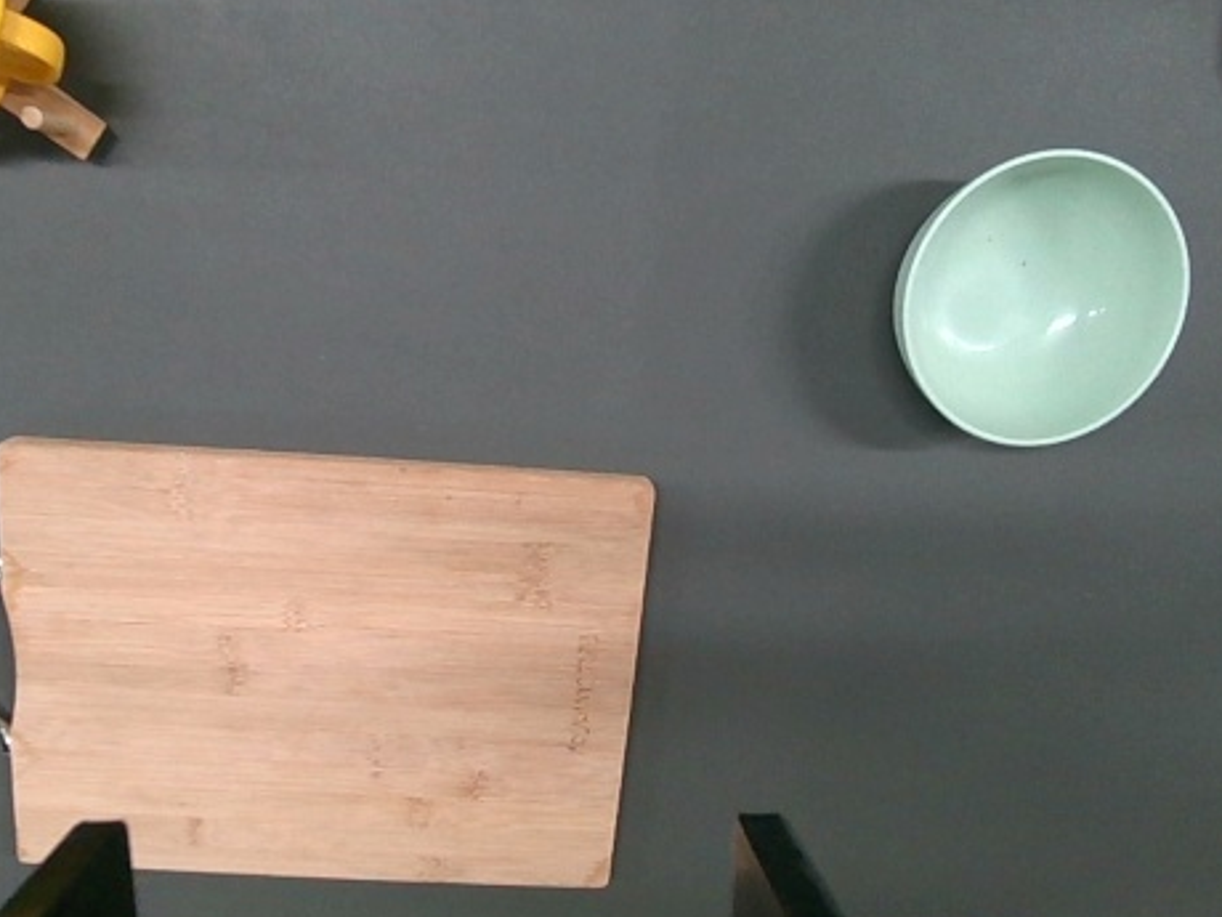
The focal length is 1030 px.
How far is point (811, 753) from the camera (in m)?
0.582
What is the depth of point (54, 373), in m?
0.512
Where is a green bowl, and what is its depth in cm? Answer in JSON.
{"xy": [1045, 283], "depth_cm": 51.2}
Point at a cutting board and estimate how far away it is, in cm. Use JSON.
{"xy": [314, 668], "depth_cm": 54.7}
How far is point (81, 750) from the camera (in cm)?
55.5
